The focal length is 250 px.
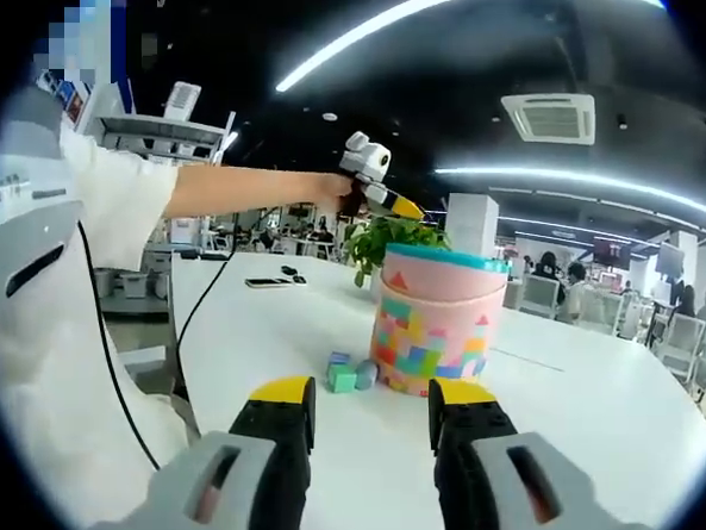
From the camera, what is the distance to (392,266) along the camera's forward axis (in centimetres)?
34.5

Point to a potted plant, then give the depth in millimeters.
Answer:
[393, 236], 719 millimeters

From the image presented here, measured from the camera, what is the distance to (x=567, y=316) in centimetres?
181.9

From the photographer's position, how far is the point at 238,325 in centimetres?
46.1

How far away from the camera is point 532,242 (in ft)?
15.901

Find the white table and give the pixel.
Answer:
(581,430)

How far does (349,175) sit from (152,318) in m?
2.329

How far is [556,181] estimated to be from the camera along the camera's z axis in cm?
319.5

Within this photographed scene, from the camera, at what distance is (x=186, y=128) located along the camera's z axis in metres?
1.658

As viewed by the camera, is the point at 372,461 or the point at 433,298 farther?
the point at 433,298

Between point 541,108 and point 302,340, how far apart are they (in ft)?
8.667

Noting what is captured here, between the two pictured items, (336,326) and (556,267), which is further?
(556,267)

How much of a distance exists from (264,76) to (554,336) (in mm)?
3467

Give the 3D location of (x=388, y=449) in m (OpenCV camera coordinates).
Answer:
(0.034, 0.187, 0.201)

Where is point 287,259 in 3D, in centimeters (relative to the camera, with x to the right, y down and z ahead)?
(-45.6, -4.2, 170.3)

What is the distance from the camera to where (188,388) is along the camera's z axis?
230 mm

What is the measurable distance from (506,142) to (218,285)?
3580 mm

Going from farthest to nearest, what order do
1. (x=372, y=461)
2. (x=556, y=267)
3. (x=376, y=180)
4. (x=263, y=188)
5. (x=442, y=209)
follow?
(x=442, y=209)
(x=556, y=267)
(x=376, y=180)
(x=263, y=188)
(x=372, y=461)

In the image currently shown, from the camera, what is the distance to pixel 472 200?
15.618 ft

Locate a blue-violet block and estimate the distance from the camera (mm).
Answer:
[341, 361], 336 mm

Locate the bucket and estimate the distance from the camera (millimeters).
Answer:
(424, 335), 301 millimeters
